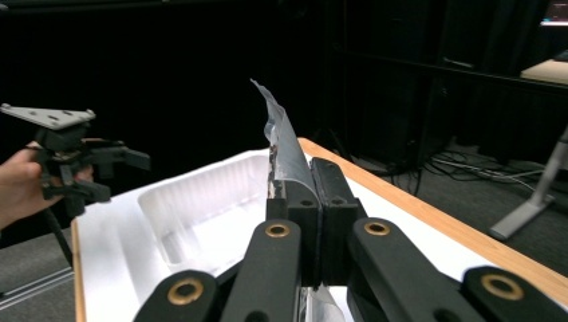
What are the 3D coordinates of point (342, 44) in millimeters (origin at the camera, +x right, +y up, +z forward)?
(306, 603, 1513)

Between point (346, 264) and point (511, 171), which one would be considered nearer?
point (346, 264)

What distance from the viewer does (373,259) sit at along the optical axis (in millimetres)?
60

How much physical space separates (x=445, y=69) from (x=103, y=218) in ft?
3.867

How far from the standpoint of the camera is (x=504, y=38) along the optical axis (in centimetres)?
166.0

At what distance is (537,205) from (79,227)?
190.2 centimetres

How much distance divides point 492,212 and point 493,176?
35.5 cm

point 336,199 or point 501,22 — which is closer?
point 336,199

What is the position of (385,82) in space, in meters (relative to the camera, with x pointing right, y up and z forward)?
(0.591, 0.455, 1.689)

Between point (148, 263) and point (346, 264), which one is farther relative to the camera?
point (148, 263)

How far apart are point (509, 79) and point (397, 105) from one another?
760 mm

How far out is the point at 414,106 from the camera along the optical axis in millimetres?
1626

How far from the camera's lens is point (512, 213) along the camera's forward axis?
4.679 ft

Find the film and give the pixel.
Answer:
(284, 152)

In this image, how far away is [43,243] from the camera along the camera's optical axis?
148.0 cm

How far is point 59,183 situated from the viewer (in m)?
0.368

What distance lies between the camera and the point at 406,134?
171.3 centimetres

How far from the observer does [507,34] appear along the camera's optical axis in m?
1.643
